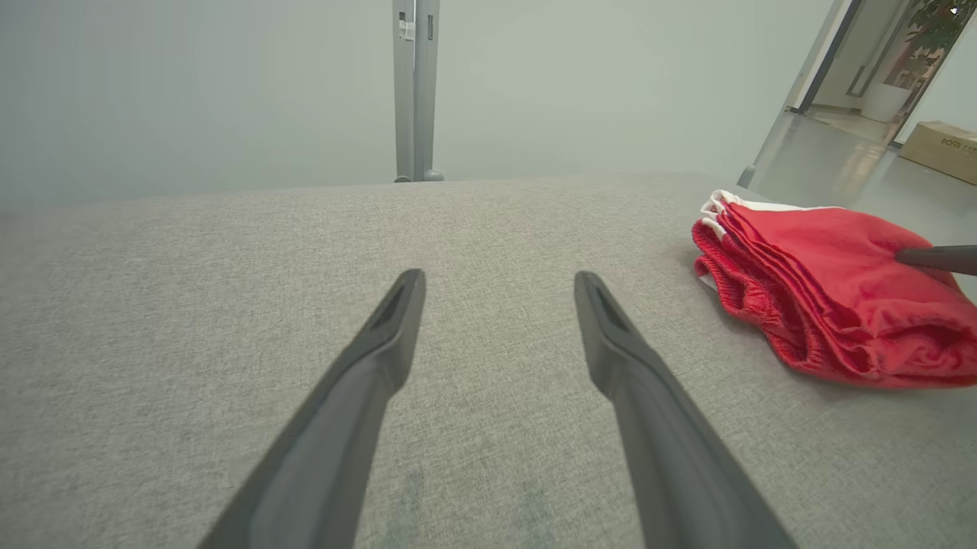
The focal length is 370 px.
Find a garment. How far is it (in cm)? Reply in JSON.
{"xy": [832, 293], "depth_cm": 22.3}
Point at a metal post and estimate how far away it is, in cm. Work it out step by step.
Position in the image: (422, 92)
Edges: (394, 91), (435, 90)
Size in pixels = sqrt((435 - 394)^2 + (91 - 90)^2) = 41 px
Real size ≈ 7.0 cm
Distance from the camera = focal length * real size / size in pixels = 370 * 7.0 / 41 = 63.2 cm
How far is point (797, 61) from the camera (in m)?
0.928
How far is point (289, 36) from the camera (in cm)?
51.7
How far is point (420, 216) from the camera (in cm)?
31.9
